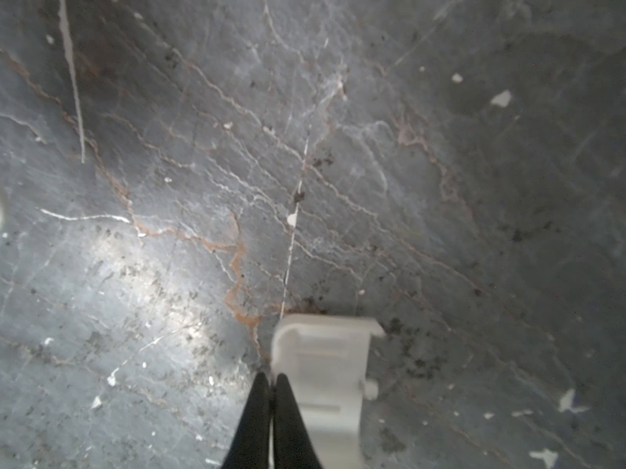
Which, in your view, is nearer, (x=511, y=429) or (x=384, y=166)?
(x=384, y=166)

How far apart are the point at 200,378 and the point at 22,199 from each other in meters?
0.092

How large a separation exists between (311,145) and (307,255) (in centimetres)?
3.7

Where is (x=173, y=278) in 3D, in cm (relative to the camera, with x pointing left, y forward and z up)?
(5.3, 9.2, -1.5)

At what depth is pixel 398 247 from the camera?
101 mm

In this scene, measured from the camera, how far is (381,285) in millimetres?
103

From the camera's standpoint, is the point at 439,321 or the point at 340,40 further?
the point at 439,321

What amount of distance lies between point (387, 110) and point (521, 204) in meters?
0.057

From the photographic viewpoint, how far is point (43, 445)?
0.095 meters

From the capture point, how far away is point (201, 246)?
3.60 inches

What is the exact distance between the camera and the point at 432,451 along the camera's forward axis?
11.7 cm

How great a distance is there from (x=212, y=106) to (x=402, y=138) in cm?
6.5

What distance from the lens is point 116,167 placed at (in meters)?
0.083

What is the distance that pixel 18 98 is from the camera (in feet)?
0.247

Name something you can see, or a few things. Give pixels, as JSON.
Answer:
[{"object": "white cover", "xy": [322, 366]}]

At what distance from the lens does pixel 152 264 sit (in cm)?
9.0

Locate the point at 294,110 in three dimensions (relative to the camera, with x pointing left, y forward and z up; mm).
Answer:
(7, 89, 40)
